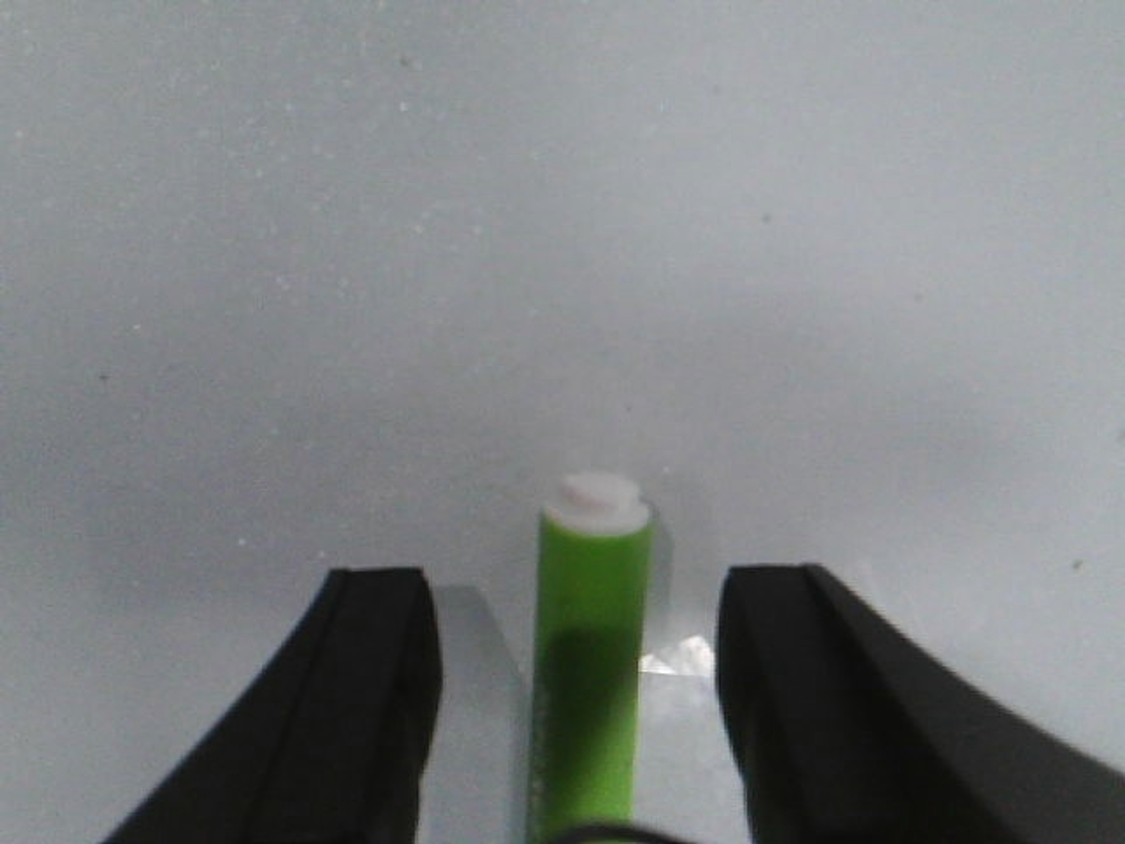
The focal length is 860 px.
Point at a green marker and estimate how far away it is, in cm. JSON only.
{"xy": [595, 535], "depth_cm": 11.6}
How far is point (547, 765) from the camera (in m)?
0.127
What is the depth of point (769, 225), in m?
0.125
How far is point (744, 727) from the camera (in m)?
0.096
